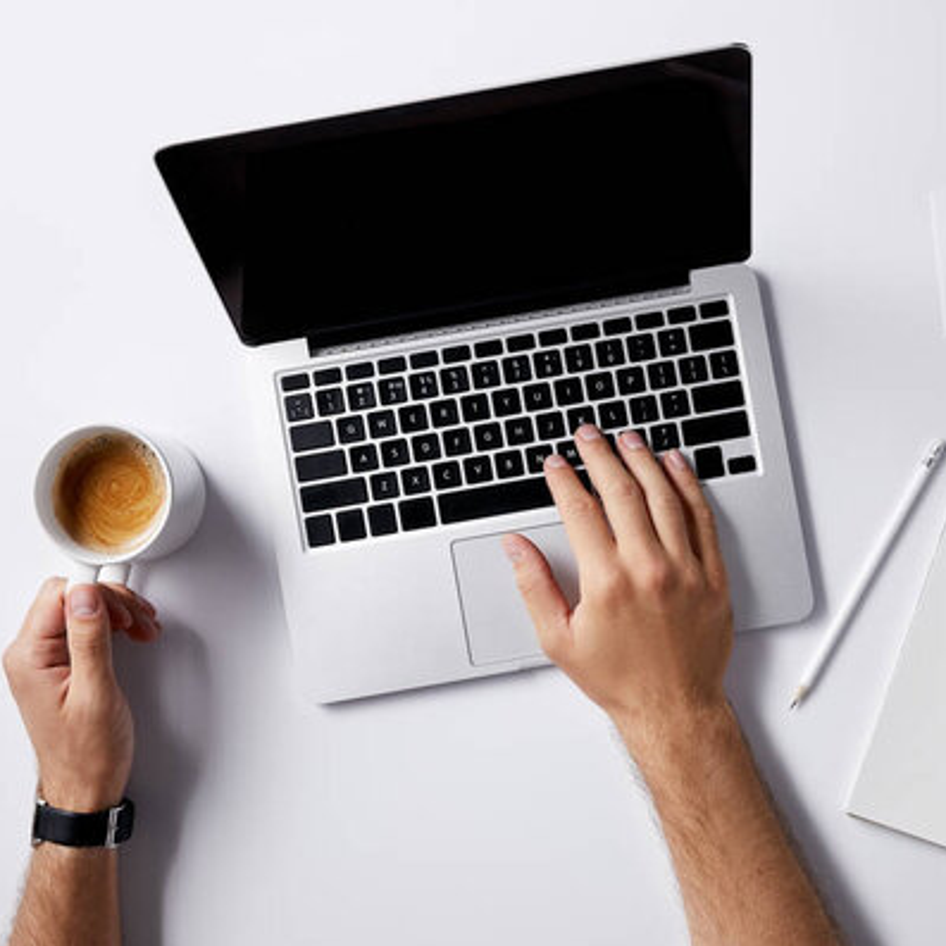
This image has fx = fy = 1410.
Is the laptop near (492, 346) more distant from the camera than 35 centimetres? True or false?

True.

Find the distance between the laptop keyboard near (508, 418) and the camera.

80.5 centimetres.

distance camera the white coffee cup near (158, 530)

76.3 centimetres.

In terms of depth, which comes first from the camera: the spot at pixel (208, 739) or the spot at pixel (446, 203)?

The spot at pixel (446, 203).

